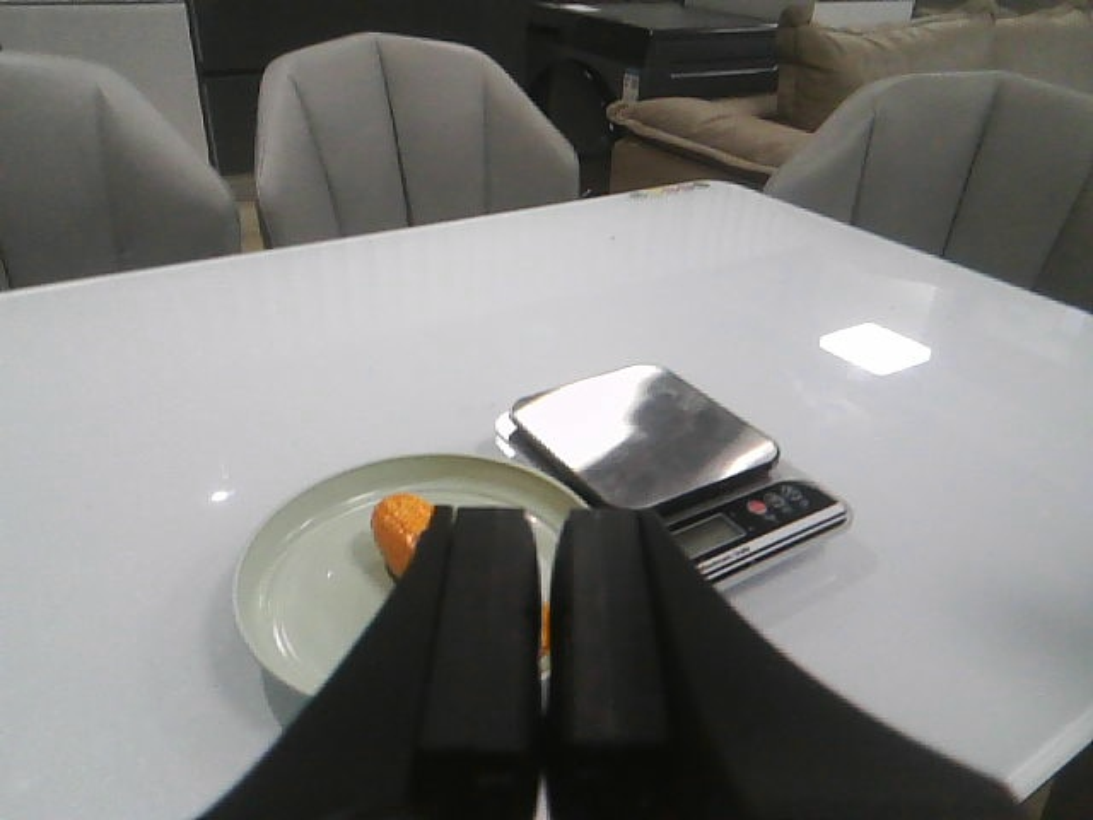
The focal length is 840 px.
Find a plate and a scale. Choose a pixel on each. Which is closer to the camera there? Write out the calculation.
Plate: at (313, 581), depth: about 45.1 cm
Scale: at (632, 436), depth: about 54.0 cm
Compare the depths: 45.1 < 54.0
Answer: plate
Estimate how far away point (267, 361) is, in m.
0.693
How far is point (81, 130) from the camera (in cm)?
102.6
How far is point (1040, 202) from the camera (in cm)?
114.3
